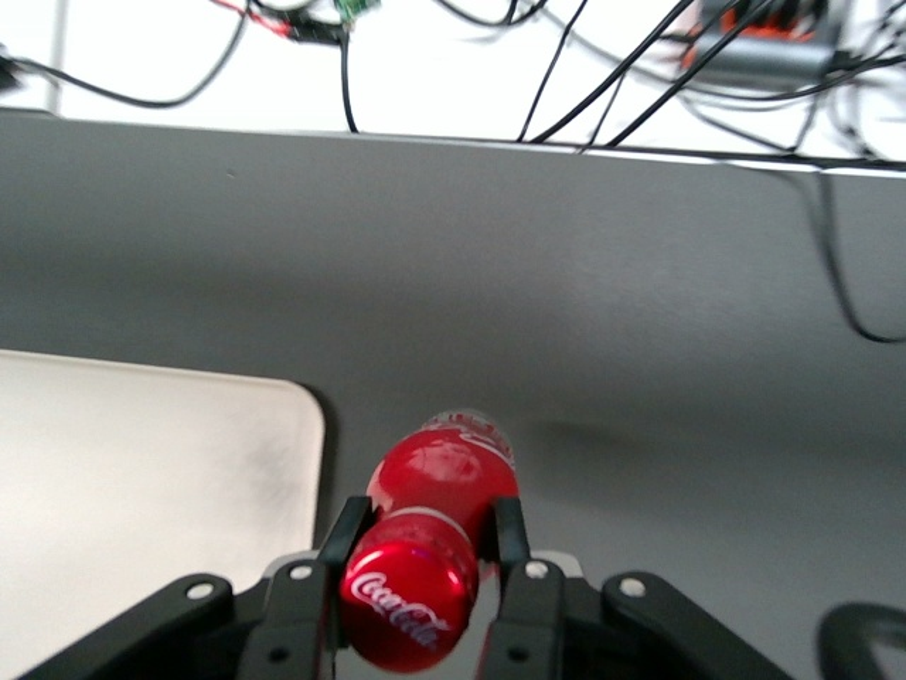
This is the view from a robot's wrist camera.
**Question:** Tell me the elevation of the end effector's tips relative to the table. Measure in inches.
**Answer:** ~9.3 in

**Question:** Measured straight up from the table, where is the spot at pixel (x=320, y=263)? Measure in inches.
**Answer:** ~0.0 in

